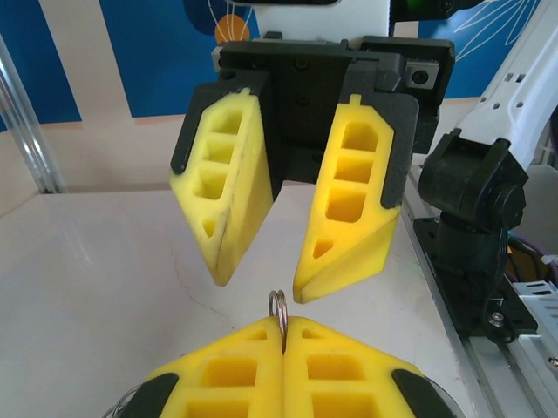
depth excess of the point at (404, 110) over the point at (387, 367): 4.3 cm
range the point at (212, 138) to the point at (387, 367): 8.6 cm
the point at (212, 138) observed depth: 11.6 cm
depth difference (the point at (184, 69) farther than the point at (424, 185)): 28.2 cm
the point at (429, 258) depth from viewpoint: 40.7 cm
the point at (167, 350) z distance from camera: 33.3 cm
